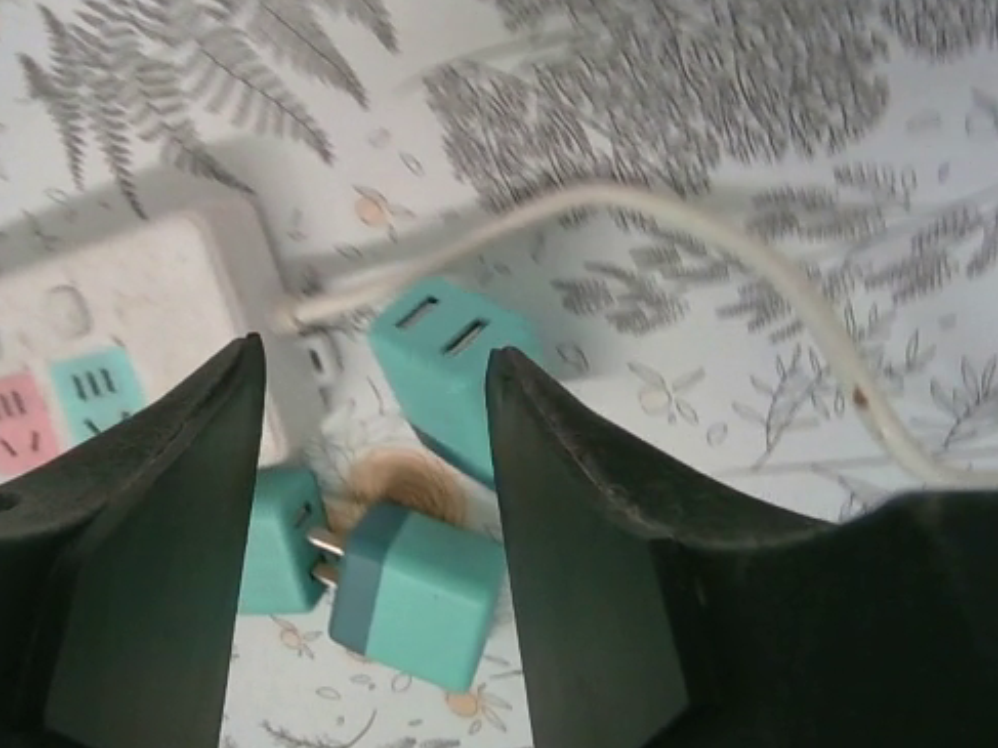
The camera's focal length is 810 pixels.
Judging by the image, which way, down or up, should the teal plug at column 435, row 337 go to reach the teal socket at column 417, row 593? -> down
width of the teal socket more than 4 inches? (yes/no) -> no
